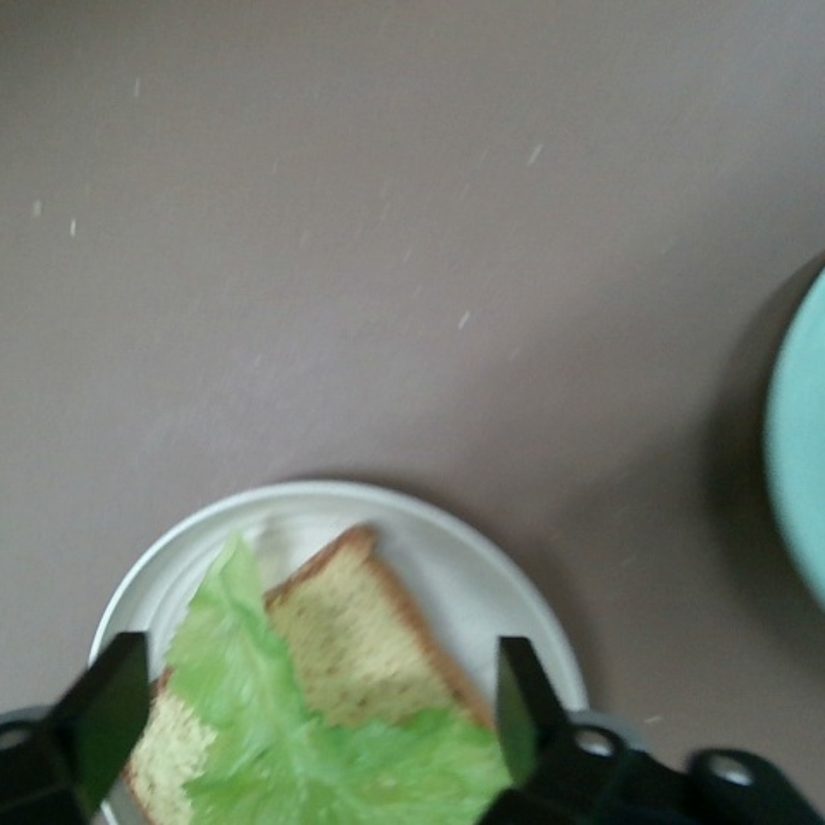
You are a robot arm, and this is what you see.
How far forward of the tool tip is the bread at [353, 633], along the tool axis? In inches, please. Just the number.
3.5
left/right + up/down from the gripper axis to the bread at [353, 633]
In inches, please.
right by 0.1; down by 1.4
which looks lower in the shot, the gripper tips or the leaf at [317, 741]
The leaf at [317, 741].
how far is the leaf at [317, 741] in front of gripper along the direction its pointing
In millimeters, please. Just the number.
67
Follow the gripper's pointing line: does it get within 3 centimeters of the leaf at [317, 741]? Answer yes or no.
No.
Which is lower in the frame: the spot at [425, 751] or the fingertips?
The spot at [425, 751].
